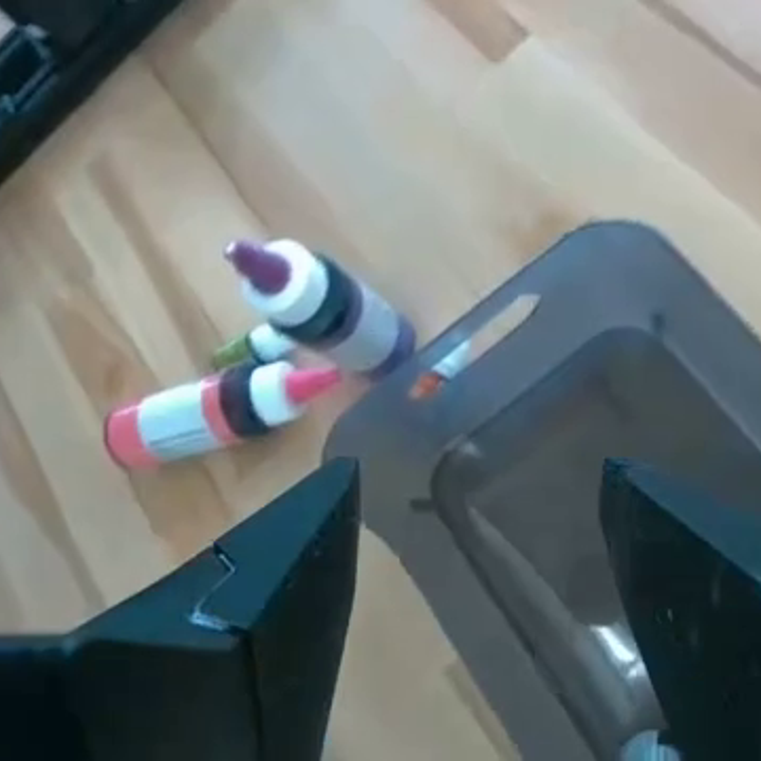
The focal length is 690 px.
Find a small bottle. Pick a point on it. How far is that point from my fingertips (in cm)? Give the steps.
Where the fingertips would meet: pixel (497, 498), depth ≈ 10.9 cm
Small bottle: pixel (218, 411), depth ≈ 31.7 cm
Forward = object depth − fingertip depth = 31.7 − 10.9 = 20.8 cm
Right of the fingertips ≈ -10.8 cm
Down from the fingertips ≈ -0.5 cm
Total distance = √(forward² + right² + down²) = √(20.8² + (-10.8)² + (-0.5)²) = 23.4 cm
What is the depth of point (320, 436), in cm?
32.6
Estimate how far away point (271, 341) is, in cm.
33.6
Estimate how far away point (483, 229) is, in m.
0.32
